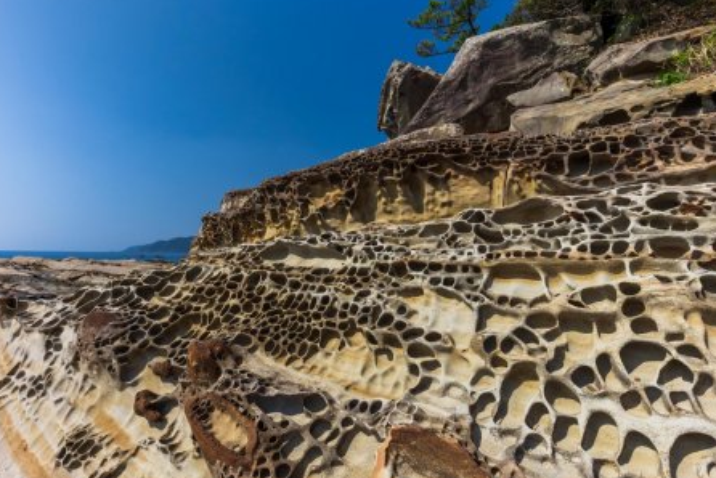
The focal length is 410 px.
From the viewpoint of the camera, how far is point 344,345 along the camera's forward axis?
3366mm

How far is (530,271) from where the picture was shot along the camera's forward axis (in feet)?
10.2

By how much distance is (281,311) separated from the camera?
384cm

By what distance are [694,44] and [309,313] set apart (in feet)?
20.5

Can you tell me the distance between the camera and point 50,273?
36.1ft

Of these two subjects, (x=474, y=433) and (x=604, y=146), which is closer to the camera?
(x=474, y=433)

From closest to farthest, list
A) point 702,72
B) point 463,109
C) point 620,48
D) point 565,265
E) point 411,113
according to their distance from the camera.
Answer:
point 565,265 → point 702,72 → point 620,48 → point 463,109 → point 411,113

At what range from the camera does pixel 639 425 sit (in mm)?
2171

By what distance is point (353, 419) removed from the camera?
110 inches

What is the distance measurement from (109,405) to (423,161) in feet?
12.3

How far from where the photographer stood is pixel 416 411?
2.68 m

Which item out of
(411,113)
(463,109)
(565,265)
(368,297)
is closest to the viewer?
(565,265)

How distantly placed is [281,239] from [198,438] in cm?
220

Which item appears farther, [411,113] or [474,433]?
[411,113]

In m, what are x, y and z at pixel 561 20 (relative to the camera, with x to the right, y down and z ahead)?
(4.19, -4.51, 8.01)

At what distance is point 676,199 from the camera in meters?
2.99

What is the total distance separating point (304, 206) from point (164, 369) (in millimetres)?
2406

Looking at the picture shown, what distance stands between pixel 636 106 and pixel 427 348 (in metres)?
3.73

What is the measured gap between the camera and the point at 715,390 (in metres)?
2.13

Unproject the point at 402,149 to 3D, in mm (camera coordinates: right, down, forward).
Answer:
(518, -1022, 4579)

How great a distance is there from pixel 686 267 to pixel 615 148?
1.50m

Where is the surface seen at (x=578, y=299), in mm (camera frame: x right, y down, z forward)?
(1535, 414, 2743)
